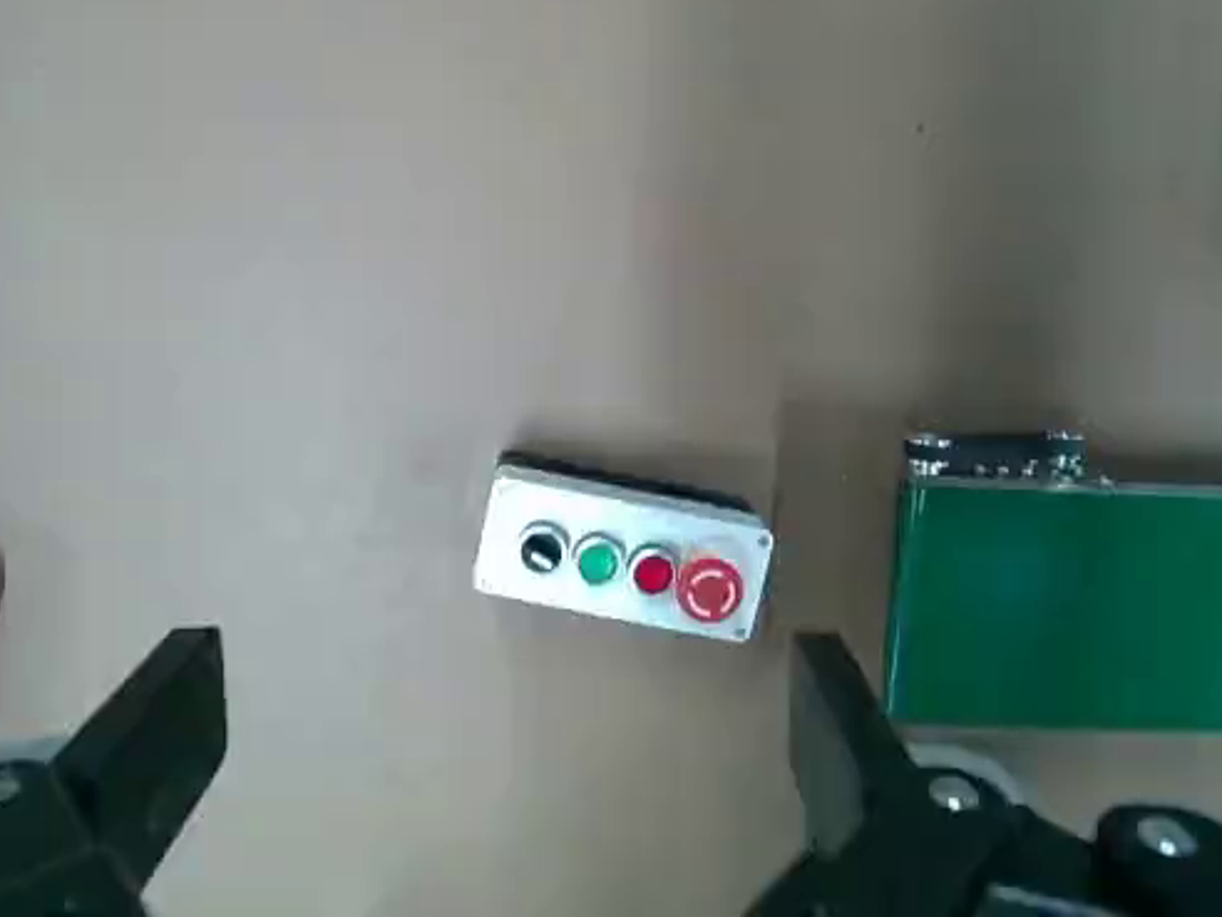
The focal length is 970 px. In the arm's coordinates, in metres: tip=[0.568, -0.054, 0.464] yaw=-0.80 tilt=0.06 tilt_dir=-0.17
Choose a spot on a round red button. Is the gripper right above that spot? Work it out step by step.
Round red button: at (706, 582)
Spot straight below the gripper: (528, 347)
Error right in the image ≈ 0.102 m
Error up in the image ≈ -0.127 m
Image right, in the arm's axes = (cos(yaw), sin(yaw)) = (cos(-0.80), sin(-0.80)) = (0.697, -0.717)
Image up, in the arm's axes = (-sin(yaw), cos(yaw)) = (0.717, 0.697)
Move = error right × image right + error up × image up = 0.102 × (0.697, -0.717) + (-0.127) × (0.717, 0.697) = (-0.020, -0.162) m
New position = tip + move = (0.568, -0.054) + (-0.020, -0.162) = (0.548, -0.216) m
Distance to move = √((-0.020)² + (-0.162)²) = 0.163 m
Lined up (within 0.02 m)? 0.163 ≥ 0.02, so no
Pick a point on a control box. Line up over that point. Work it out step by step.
Control box: at (607, 545)
Spot straight below the gripper: (528, 347)
Error right in the image ≈ 0.046 m
Error up in the image ≈ -0.109 m
Image right, in the arm's axes = (cos(yaw), sin(yaw)) = (cos(-0.80), sin(-0.80)) = (0.697, -0.717)
Image up, in the arm's axes = (-sin(yaw), cos(yaw)) = (0.717, 0.697)
Move = error right × image right + error up × image up = 0.046 × (0.697, -0.717) + (-0.109) × (0.717, 0.697) = (-0.046, -0.109) m
New position = tip + move = (0.568, -0.054) + (-0.046, -0.109) = (0.522, -0.163) m
Distance to move = √((-0.046)² + (-0.109)²) = 0.118 m
Already lined up (within 0.02 m)? 0.118 ≥ 0.02, so no
